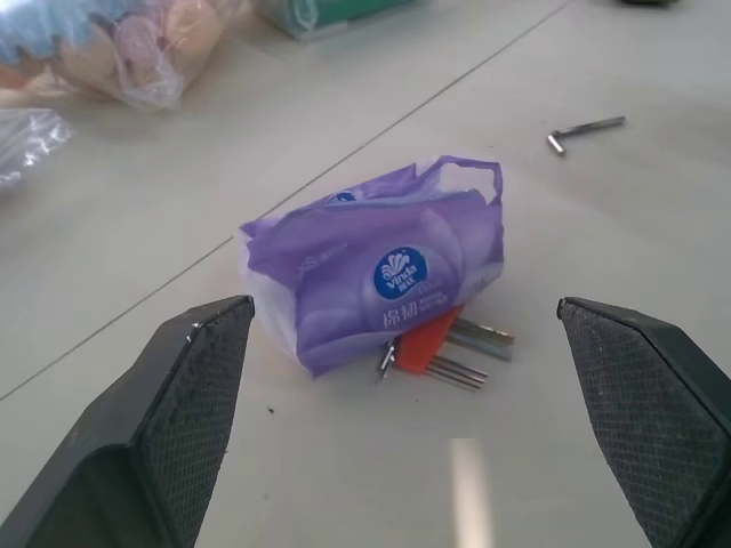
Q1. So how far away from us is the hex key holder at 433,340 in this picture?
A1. 235 millimetres

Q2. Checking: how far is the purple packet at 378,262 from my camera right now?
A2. 212 millimetres

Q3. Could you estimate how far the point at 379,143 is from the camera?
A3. 354 millimetres

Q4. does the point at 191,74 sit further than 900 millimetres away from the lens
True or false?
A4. False

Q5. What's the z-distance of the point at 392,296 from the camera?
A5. 215 millimetres

